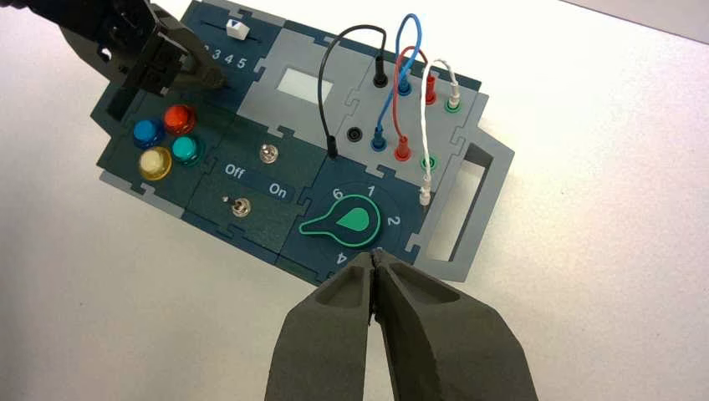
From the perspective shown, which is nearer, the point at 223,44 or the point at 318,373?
the point at 318,373

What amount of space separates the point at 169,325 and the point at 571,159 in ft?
1.451

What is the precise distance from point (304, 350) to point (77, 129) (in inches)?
19.61

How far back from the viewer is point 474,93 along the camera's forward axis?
30.7cm

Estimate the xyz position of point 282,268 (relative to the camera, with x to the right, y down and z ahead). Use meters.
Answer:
(-0.059, 0.058, 0.297)

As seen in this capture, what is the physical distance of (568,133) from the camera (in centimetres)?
35.7

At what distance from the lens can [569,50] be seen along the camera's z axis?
0.372 meters

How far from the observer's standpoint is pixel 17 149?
17.11 inches

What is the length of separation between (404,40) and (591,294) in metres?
0.311

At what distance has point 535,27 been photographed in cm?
38.1

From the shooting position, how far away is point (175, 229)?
0.384m

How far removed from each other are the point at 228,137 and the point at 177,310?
189 millimetres

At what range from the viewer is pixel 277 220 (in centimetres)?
30.6

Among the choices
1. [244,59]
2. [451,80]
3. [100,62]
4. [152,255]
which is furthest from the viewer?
[152,255]

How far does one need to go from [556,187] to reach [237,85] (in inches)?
12.86

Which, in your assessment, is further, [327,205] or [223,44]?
[223,44]

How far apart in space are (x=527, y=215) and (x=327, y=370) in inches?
12.96

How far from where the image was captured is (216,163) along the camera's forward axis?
1.068 ft

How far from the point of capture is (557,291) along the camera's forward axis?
33.0 cm

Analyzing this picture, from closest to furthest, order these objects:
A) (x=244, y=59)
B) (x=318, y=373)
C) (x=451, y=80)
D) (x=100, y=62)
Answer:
(x=318, y=373) < (x=100, y=62) < (x=451, y=80) < (x=244, y=59)

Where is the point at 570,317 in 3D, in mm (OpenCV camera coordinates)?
(201, 109, 325)

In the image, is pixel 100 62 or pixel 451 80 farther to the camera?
pixel 451 80

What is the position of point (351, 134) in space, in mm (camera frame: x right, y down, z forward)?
(-1, -57, 313)
